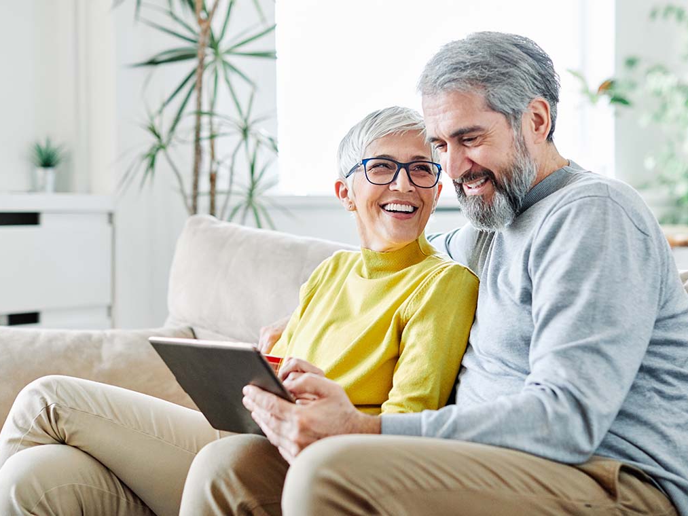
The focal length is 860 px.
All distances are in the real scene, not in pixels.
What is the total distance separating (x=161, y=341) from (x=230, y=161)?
2536mm

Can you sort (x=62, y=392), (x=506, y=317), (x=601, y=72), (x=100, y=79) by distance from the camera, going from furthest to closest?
1. (x=601, y=72)
2. (x=100, y=79)
3. (x=62, y=392)
4. (x=506, y=317)

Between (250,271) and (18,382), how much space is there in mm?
603

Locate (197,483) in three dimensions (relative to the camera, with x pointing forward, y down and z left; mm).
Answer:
(1329, 346, 225)

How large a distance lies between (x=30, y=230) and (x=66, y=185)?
0.41 meters

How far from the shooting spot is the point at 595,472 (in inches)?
47.2

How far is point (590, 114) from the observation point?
5.50m

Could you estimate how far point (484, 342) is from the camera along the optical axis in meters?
1.43

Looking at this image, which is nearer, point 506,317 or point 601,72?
point 506,317

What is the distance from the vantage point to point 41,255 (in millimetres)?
3273

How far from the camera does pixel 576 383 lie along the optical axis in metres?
1.15

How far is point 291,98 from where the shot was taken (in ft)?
14.0

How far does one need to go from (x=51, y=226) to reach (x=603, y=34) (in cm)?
367

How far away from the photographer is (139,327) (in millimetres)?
3524

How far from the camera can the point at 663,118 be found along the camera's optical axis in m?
5.25

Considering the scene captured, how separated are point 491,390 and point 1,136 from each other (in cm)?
267

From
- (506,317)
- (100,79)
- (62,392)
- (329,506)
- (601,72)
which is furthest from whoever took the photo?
(601,72)

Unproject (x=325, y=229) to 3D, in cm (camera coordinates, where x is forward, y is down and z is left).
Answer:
(399, -13, 8)

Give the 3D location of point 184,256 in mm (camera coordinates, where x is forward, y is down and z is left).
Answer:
(2390, -5, 441)

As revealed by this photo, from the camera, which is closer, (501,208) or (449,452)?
(449,452)

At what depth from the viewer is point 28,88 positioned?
3.49 meters

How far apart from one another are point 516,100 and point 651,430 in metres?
0.56

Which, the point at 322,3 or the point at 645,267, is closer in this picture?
the point at 645,267
